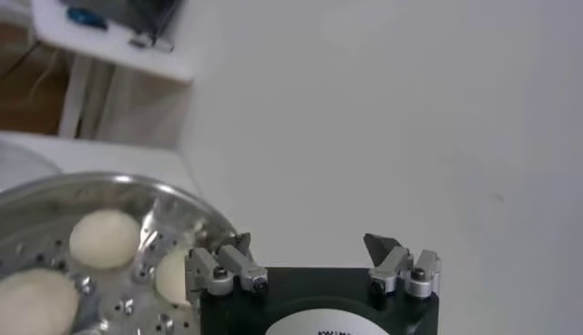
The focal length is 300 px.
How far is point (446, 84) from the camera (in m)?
0.382
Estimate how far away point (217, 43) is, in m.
0.792
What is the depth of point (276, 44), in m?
0.628
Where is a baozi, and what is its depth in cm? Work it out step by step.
Location: (104, 238)
Endpoints: (104, 209), (104, 269)
Size in pixels = 269 - 209 = 60 px
Physical size ≈ 7.5 cm
Distance = focal length × physical size / size in pixels = 300 × 7.5 / 60 = 37.5 cm
